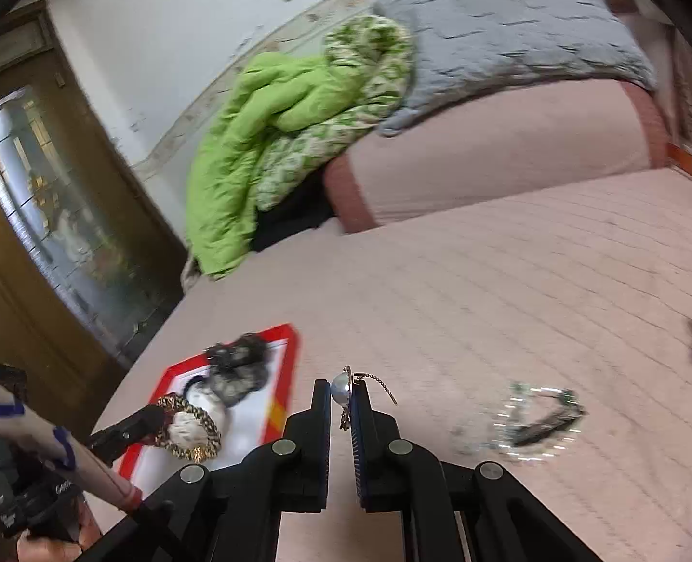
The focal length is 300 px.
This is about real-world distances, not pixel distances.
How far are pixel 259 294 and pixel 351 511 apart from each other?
17.72 inches

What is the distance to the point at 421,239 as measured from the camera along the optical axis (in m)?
0.455

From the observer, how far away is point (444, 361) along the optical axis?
0.831 feet

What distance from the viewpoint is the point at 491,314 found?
0.269 m

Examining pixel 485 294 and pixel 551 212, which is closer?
pixel 485 294

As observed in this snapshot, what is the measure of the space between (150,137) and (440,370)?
1.378 m

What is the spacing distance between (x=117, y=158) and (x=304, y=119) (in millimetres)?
983

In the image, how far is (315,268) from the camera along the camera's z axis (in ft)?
1.773

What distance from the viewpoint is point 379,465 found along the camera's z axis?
0.224 ft

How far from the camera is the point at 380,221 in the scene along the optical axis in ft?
1.959

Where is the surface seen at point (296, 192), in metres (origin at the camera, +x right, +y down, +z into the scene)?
(-0.116, -0.212, 0.679)

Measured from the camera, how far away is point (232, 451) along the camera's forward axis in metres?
0.257

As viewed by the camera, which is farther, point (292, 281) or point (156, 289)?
point (156, 289)

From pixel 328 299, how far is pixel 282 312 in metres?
0.086

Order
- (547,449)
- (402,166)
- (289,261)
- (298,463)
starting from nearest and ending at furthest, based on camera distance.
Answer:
(298,463), (547,449), (402,166), (289,261)

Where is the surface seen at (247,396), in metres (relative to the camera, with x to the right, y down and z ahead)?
(-0.117, 0.136, 0.321)

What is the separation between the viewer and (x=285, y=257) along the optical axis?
64.1 centimetres
